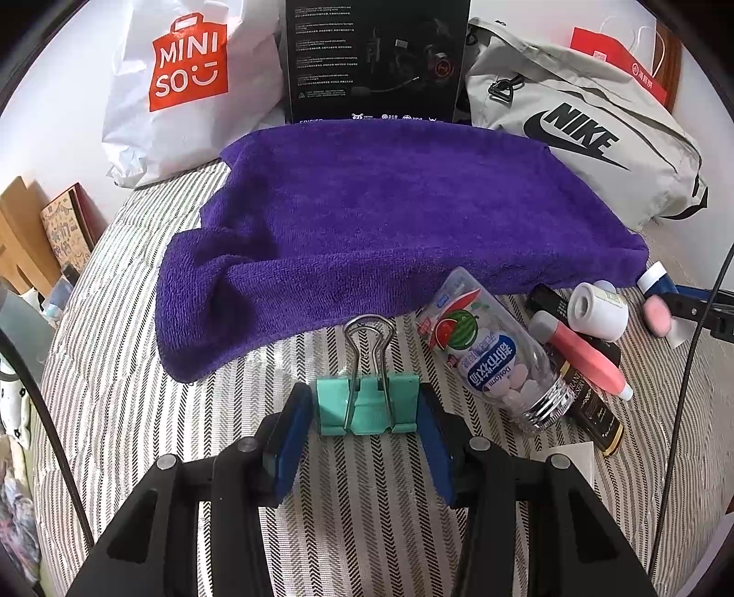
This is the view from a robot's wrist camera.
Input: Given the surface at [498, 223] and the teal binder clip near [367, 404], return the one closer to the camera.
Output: The teal binder clip near [367, 404]
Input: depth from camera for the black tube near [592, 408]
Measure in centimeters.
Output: 10.8 centimeters
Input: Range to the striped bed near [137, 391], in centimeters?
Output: 11.9 centimeters
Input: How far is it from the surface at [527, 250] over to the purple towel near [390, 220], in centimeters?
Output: 9.5 centimeters
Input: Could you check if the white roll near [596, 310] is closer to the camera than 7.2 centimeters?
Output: No
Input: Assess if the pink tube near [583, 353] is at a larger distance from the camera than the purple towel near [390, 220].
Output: No
